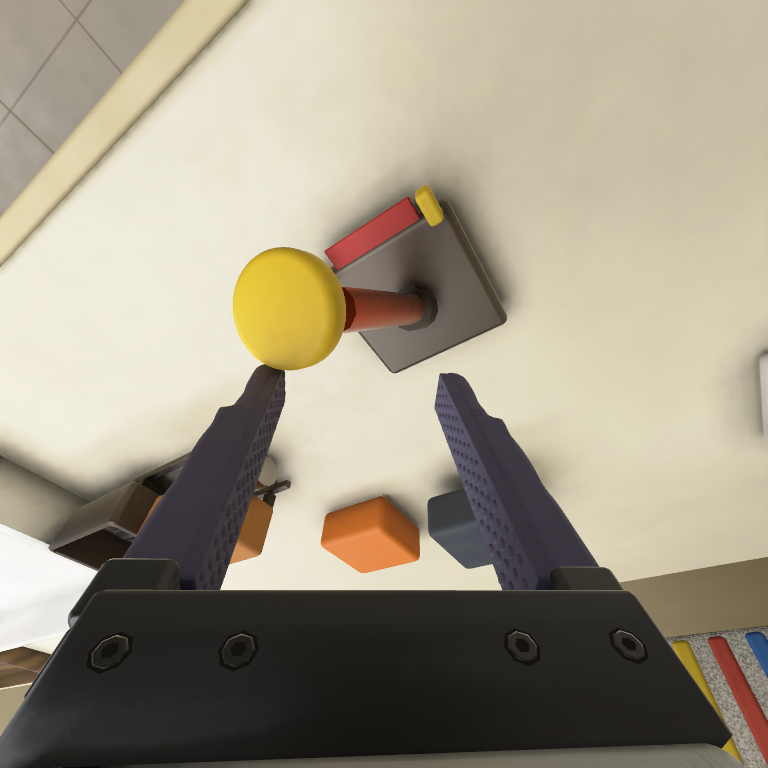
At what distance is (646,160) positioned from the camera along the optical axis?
0.26m

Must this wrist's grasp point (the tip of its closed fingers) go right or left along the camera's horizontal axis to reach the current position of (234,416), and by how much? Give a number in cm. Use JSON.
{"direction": "left", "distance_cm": 3.6}

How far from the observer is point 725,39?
0.22 metres

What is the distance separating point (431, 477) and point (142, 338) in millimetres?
344

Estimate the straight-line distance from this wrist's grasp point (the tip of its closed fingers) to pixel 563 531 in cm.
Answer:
9.9

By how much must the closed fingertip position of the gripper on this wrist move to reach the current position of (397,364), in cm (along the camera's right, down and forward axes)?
(2.1, -1.8, 17.9)

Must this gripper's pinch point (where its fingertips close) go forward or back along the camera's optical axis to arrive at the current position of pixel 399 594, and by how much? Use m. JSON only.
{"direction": "back", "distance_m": 0.109}

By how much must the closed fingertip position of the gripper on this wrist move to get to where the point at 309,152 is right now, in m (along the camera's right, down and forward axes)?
(-0.039, -0.152, 0.093)

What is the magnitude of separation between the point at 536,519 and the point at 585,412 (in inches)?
14.09

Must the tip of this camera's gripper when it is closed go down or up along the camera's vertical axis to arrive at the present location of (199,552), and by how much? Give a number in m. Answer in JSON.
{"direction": "down", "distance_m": 0.031}

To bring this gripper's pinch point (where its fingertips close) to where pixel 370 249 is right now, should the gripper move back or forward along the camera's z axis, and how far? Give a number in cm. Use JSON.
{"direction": "forward", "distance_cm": 11.3}

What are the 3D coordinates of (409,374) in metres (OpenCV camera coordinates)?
(0.024, -0.009, 0.383)

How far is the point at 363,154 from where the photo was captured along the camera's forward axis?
26.1 cm

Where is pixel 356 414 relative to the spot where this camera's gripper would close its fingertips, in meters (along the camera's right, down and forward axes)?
(-0.020, 0.031, 0.256)

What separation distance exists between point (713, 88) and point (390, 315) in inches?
8.95

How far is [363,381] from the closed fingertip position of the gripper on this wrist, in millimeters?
224

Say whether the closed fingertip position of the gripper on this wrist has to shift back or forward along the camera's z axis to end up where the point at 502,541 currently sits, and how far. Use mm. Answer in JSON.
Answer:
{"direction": "back", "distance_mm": 74}

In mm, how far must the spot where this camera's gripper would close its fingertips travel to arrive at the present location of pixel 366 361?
208

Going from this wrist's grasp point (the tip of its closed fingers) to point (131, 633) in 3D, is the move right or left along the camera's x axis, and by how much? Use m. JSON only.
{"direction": "left", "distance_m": 0.023}

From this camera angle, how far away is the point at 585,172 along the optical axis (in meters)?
0.26
